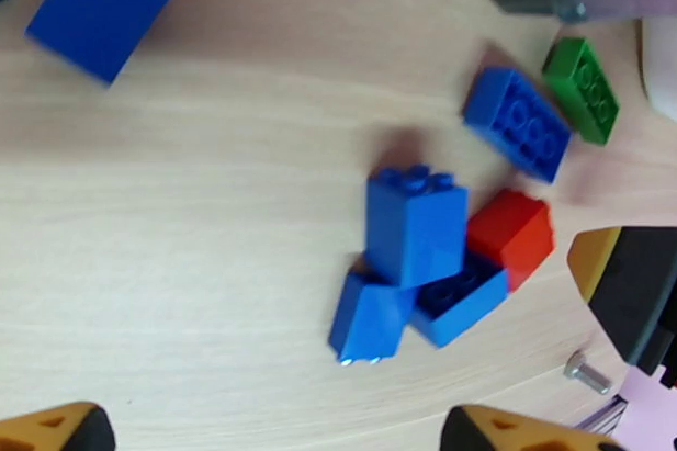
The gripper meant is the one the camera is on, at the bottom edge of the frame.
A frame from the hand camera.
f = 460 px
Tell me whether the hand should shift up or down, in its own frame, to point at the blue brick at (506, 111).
up
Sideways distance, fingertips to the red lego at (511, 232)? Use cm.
right 11cm
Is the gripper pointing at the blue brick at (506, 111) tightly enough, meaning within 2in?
no
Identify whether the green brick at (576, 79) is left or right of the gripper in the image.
right
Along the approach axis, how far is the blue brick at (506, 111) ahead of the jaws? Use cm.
approx. 13cm
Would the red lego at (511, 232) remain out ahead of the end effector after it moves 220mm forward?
no
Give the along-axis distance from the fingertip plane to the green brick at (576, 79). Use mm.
approx. 155mm
